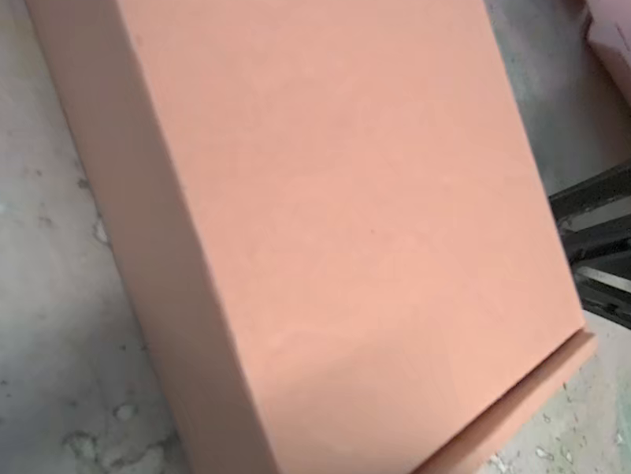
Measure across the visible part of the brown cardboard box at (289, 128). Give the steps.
Real size ≈ 10.6 cm
Edge pixels: (96, 195), (499, 57)
Size in the image = sqrt((499 - 96)^2 + (195 - 57)^2) = 426 px
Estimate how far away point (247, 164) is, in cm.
9.2
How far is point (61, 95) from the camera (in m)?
0.110
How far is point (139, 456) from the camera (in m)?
0.110
